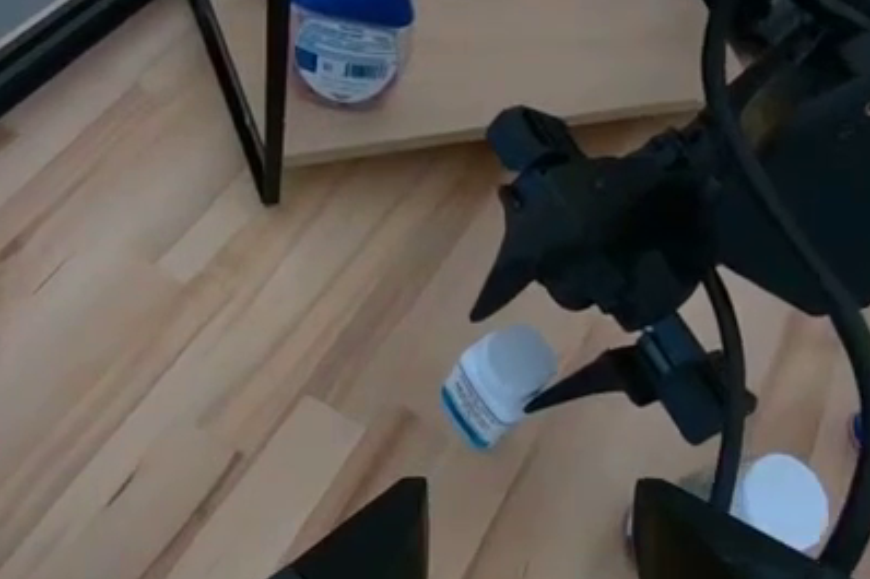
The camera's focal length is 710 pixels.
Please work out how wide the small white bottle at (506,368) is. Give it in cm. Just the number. 4.4
